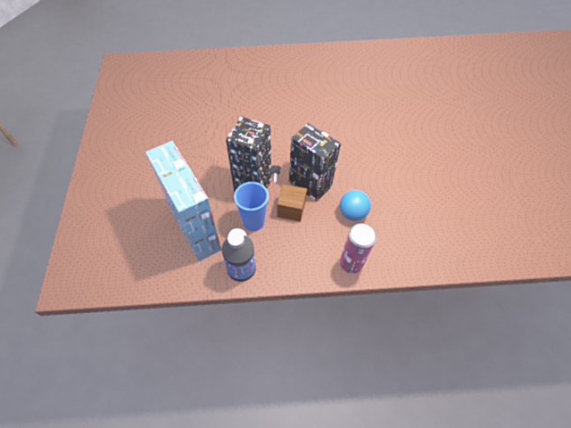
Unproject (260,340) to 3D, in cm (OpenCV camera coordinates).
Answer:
(-9.3, 46.0, 137.7)

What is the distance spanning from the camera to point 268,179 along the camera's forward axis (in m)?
0.934

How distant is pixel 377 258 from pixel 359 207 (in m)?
0.121

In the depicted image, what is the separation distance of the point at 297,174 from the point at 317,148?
115 millimetres

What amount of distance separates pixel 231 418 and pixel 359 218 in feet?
2.732

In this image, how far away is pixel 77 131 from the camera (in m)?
1.904

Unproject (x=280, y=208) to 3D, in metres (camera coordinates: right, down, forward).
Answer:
(-0.011, -0.013, 0.873)

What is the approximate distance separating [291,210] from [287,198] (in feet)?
0.098

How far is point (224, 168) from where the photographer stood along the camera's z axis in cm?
98.9

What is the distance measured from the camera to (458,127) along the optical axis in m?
1.083

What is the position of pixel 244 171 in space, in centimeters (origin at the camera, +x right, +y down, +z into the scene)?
(-9.1, -9.5, 84.7)

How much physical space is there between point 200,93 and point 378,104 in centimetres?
53.4

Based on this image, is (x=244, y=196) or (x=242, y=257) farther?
(x=244, y=196)

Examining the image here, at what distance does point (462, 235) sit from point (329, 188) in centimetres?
32.6

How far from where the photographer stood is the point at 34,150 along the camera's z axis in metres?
1.832

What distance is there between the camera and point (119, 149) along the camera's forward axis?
1016mm

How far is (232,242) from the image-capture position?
0.716 m

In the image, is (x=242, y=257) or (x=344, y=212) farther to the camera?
(x=344, y=212)

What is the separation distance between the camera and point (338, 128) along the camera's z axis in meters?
1.071

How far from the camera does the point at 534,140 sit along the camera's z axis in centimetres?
106.1
